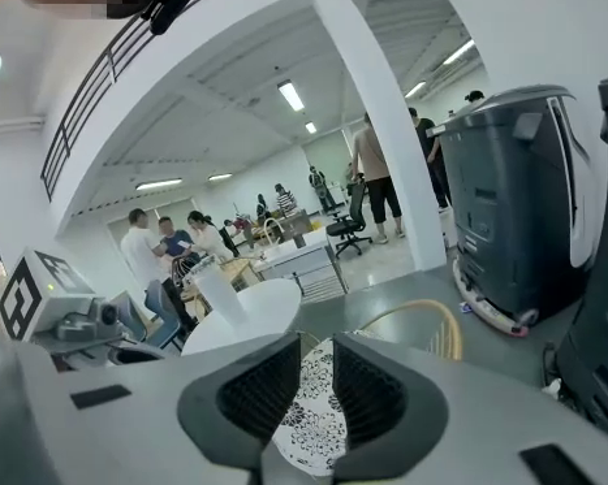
Does the cushion at 320,410 or the spot at pixel 440,246 sit farther from the camera?
Answer:
spot at pixel 440,246
At what distance from the camera does the spot at pixel 232,83 appear in metres?
Answer:
2.09
Verify: the spot at pixel 481,259 has smaller depth from the camera than the spot at pixel 188,157. Write 1 for yes and 0 for no.
Answer:
1
Is the spot at pixel 408,163 or the spot at pixel 229,129 the nearer one?
Answer:
spot at pixel 408,163
Judging from the image, how far is the cushion at 320,410 from the spot at pixel 440,246 in metres?
Answer:
1.39
Please compute the straight-line distance between the spot at pixel 229,129 and the spot at pixel 481,259. Use metres.
Answer:
4.20
I'd like the distance from the camera to the spot at pixel 474,230. Use metres.
Answer:
0.76
